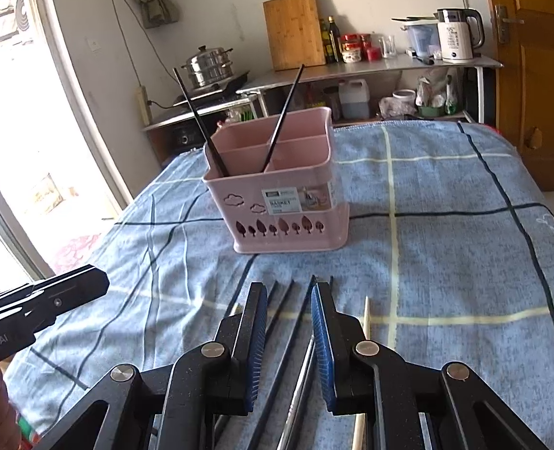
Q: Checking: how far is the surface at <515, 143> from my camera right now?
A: 1092 mm.
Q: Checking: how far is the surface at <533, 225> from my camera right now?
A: 254 mm.
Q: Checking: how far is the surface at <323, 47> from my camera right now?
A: 1368 mm.
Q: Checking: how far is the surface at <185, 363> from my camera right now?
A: 72 mm.
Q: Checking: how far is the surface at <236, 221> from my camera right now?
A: 358 mm.
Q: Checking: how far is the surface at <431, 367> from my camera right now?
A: 195 mm.
